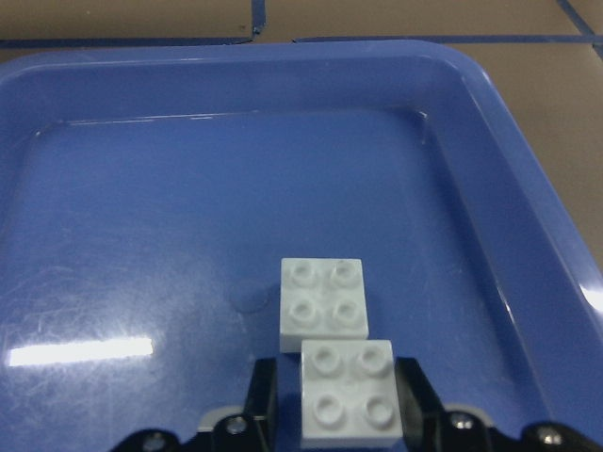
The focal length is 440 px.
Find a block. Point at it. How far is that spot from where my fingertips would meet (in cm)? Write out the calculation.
Where the fingertips would meet: pixel (336, 384), depth ≈ 16.0 cm
Block: pixel (350, 409), depth ≈ 14.2 cm
Ahead = object depth - fingertip depth = 14.2 - 16.0 = -1.8 cm
Right of the fingertips ≈ 0.3 cm
Down from the fingertips ≈ 0.1 cm
Straight-line distance = √(ahead² + right² + down²) = √((-1.8)² + 0.3² + 0.1²) = 1.8 cm
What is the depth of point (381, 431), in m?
0.137
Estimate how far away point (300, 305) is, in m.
0.161
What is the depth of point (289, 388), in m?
0.163
